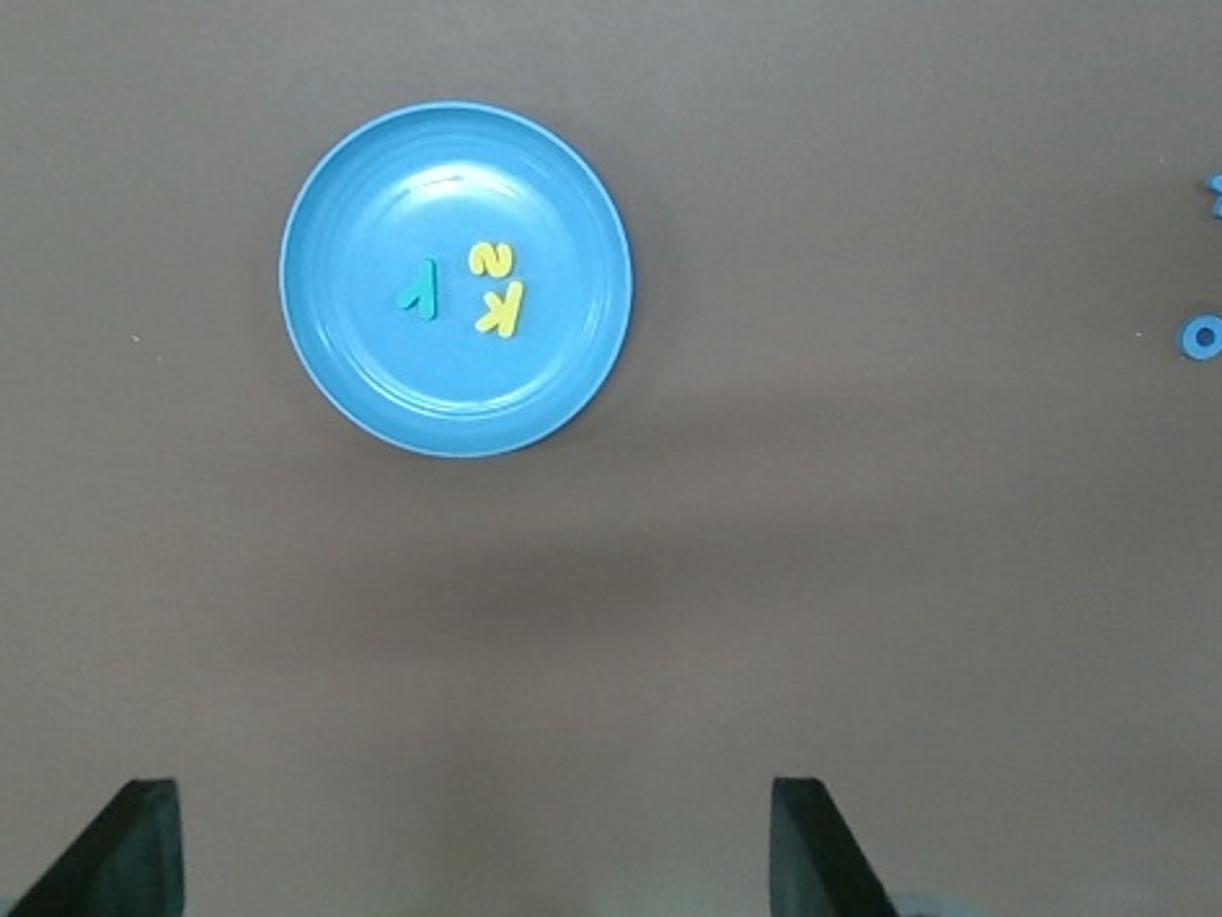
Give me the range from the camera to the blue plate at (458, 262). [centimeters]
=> approximately 57.4 cm
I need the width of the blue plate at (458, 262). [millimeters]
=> approximately 196 mm
